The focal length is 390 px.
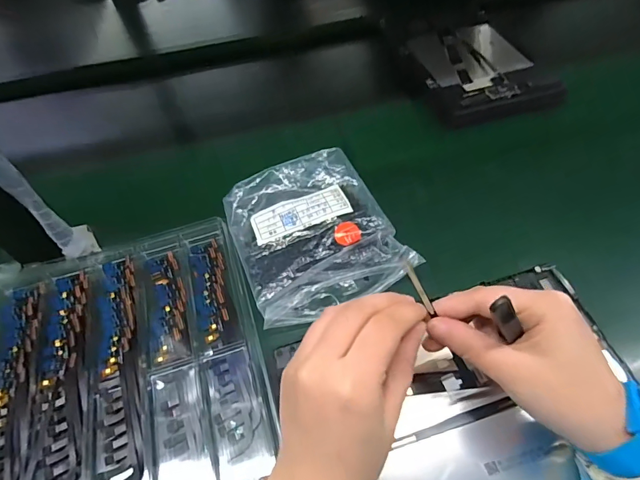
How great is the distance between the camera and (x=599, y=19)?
45.24 inches

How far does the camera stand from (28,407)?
0.965 ft

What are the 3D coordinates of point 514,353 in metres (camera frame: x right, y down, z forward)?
(0.103, 0.060, 0.206)

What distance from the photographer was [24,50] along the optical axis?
1230 mm

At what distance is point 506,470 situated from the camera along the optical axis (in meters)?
0.245

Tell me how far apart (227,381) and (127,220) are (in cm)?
72.3

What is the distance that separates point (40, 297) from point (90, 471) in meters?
0.164

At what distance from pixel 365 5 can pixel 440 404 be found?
3.618 ft

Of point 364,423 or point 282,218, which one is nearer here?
point 364,423

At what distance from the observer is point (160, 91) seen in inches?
35.80

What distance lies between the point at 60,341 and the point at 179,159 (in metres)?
0.757

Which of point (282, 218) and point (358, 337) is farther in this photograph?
point (282, 218)

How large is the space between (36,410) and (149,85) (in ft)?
2.541

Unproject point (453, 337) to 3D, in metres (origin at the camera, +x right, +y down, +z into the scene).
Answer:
(0.075, 0.055, 0.219)

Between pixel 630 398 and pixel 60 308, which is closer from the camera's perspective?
pixel 630 398

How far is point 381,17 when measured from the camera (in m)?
1.083

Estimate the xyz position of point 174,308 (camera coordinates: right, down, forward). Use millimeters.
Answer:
(-130, 61, 346)

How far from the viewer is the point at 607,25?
1155 mm

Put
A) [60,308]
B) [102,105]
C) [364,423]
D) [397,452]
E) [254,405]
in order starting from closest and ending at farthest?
[364,423] → [397,452] → [254,405] → [60,308] → [102,105]

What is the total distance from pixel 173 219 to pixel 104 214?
18.2cm

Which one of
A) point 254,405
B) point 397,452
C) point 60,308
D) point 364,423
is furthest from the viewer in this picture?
point 60,308

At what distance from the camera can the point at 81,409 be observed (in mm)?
292

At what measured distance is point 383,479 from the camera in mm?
245
